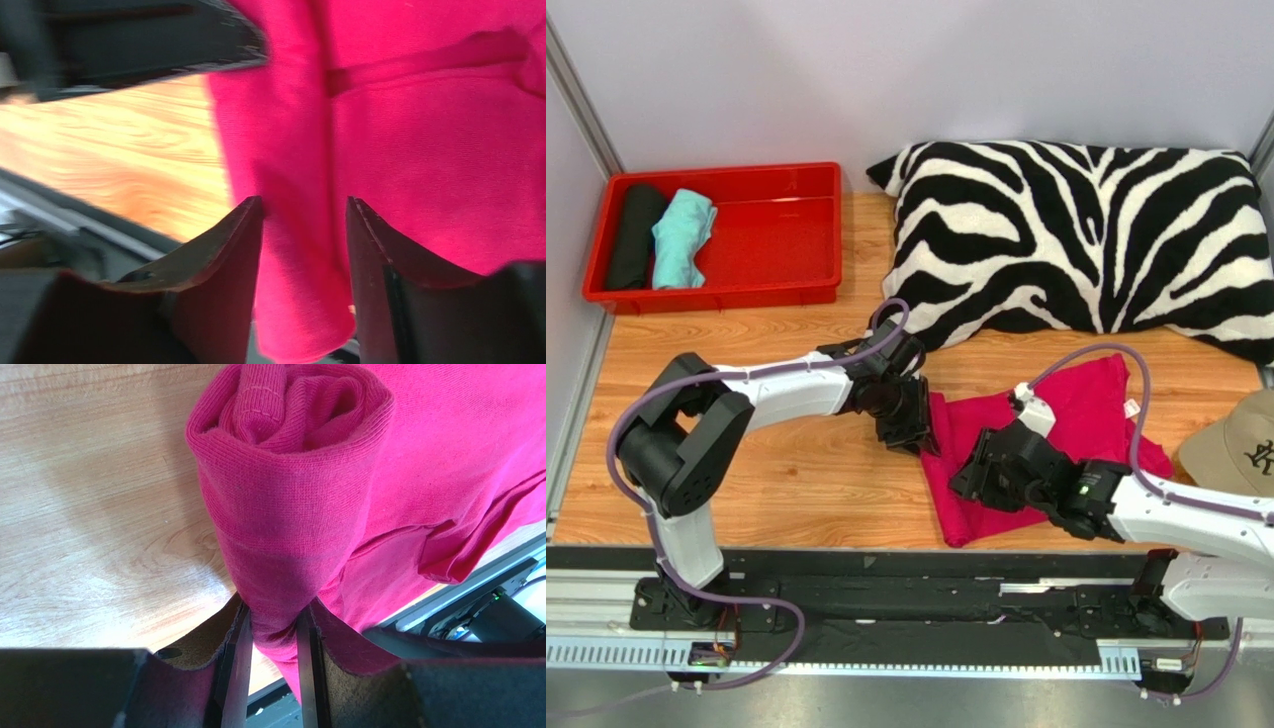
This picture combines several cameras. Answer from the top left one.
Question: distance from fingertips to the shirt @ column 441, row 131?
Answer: 6.3 cm away.

